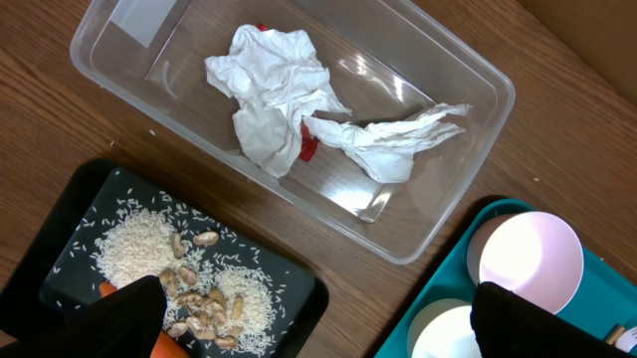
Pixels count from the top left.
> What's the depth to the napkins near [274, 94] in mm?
311mm.
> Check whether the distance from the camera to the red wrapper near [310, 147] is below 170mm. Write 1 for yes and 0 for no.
0
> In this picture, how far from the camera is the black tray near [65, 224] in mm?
313mm.
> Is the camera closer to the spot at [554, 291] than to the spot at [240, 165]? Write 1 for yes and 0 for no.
0
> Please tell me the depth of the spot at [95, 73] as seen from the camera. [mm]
235mm.
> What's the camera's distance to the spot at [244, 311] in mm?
350mm.
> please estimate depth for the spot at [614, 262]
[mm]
409mm.
